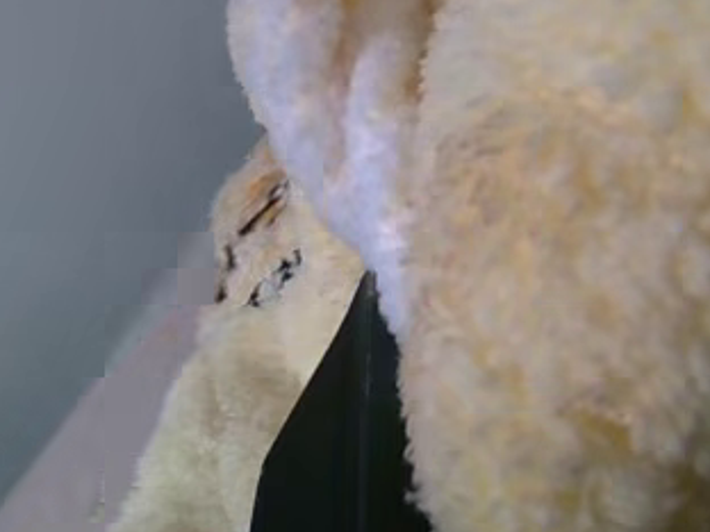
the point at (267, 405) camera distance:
11.5 centimeters
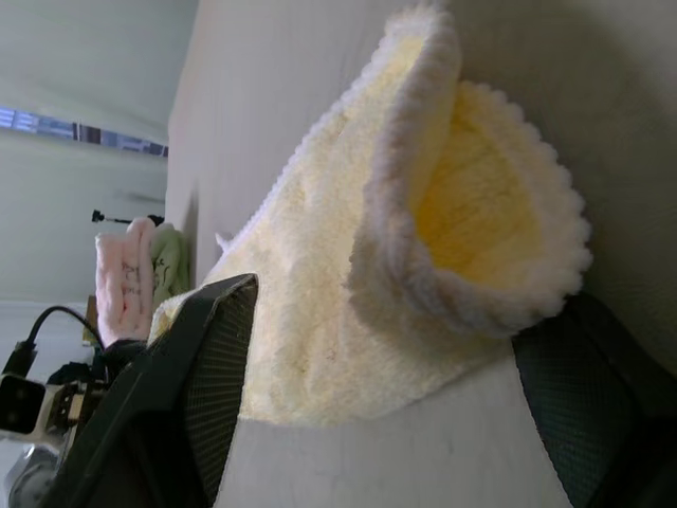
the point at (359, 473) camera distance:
14.5 centimeters
